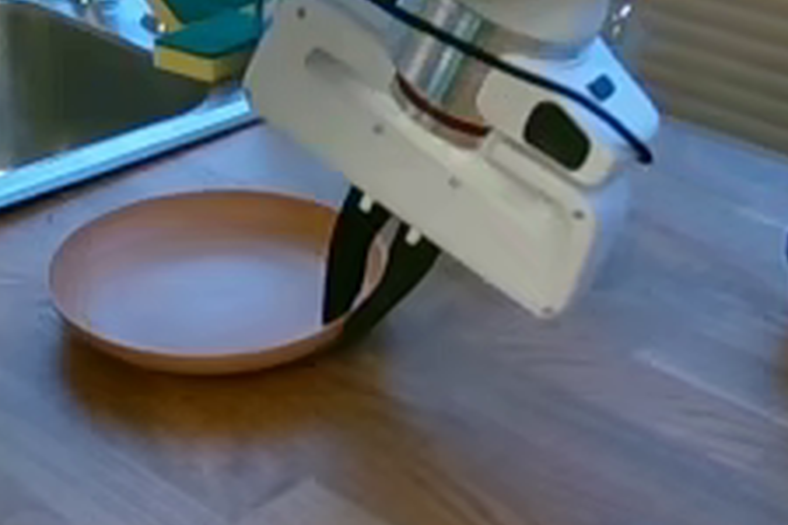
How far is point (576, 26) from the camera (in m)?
0.58
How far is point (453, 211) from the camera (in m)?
0.65
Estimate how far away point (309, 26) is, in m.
0.65
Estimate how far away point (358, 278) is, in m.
0.71
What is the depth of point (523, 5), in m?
0.57
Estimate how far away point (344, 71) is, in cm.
65.5
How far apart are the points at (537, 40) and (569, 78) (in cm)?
2.6
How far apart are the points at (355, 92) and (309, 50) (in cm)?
3.0
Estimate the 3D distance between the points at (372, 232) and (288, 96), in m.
0.08
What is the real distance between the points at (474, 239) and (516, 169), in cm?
4.4
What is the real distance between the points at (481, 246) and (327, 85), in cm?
10.7
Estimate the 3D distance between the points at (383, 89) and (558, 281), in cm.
12.2
